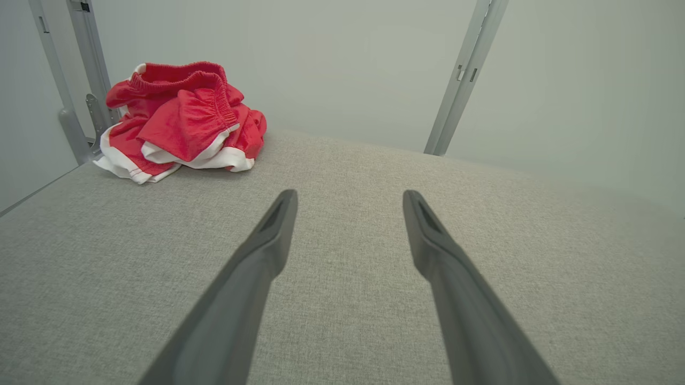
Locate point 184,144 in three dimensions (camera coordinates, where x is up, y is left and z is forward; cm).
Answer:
(4.3, 16.9, 27.9)

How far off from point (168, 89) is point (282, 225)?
289mm

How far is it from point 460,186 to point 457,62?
15.69 inches

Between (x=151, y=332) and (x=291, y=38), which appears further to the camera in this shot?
(x=291, y=38)

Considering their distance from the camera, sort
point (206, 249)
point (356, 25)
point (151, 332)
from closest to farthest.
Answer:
1. point (151, 332)
2. point (206, 249)
3. point (356, 25)

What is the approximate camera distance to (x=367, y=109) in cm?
69.8

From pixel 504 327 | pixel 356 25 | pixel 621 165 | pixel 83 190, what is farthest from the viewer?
pixel 621 165

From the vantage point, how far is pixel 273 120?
0.723 metres

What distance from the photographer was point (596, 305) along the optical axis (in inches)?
9.87

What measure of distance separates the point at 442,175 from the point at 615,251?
248 mm

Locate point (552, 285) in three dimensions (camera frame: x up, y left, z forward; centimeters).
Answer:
(-10.7, -22.1, 26.7)

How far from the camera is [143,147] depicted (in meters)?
0.272

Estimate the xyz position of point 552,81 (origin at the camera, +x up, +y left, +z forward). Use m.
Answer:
(0.265, -0.536, 0.649)

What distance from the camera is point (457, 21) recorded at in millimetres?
586

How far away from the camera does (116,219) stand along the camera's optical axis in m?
0.237

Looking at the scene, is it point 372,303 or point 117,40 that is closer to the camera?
point 372,303

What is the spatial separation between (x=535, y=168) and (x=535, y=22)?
405 millimetres

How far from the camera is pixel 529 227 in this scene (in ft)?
1.134

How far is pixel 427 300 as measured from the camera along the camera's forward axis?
226mm

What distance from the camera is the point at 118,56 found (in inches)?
25.15

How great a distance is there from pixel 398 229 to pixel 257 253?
0.228 metres

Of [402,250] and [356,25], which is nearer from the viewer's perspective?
[402,250]

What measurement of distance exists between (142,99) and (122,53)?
51.8 centimetres
